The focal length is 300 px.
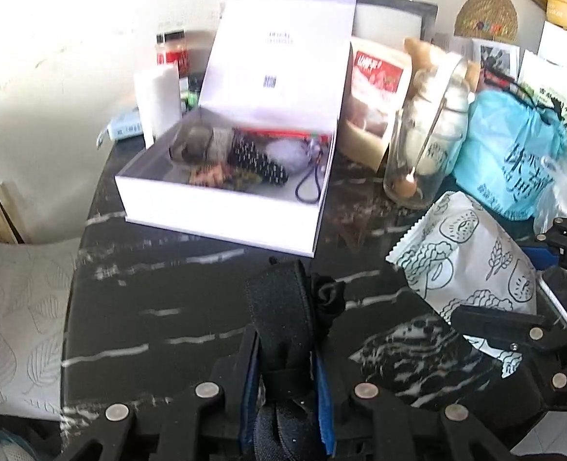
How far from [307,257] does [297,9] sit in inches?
16.37

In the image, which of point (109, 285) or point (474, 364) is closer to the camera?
point (474, 364)

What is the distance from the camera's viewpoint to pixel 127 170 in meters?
0.301

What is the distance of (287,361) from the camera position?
0.097 metres

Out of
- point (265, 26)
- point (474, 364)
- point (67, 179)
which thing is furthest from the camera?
point (67, 179)

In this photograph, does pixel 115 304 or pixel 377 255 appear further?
pixel 377 255

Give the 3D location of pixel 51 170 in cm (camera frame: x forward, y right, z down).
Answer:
(61.1, -61.8, -17.2)

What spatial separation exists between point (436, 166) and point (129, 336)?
0.404 metres

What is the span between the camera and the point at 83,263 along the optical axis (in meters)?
0.273

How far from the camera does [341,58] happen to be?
0.405 meters

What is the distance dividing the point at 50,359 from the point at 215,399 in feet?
2.050

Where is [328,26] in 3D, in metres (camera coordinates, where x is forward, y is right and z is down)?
(0.401, 0.071, -0.334)

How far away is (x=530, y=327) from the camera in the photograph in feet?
0.325

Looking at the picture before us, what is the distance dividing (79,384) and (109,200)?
0.815ft

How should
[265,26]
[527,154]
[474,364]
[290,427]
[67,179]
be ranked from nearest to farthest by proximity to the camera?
1. [290,427]
2. [474,364]
3. [527,154]
4. [265,26]
5. [67,179]

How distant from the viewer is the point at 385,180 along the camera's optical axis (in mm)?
378

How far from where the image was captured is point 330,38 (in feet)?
1.320

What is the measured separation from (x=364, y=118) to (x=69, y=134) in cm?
67.4

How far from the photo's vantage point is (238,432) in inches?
2.50

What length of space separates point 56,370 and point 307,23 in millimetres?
788

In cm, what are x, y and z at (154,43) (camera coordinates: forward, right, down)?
(51.9, -28.1, -41.6)

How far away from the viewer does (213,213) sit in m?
0.291

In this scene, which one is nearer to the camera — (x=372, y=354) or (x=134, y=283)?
(x=372, y=354)
